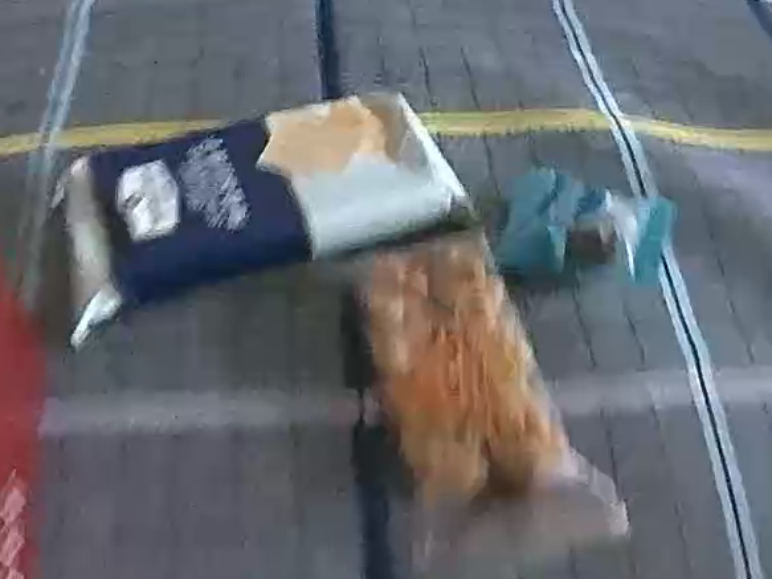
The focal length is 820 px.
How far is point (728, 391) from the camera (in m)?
0.234
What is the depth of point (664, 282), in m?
0.252
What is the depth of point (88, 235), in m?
0.233
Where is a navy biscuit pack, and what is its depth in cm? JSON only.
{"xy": [166, 217], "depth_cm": 23.4}
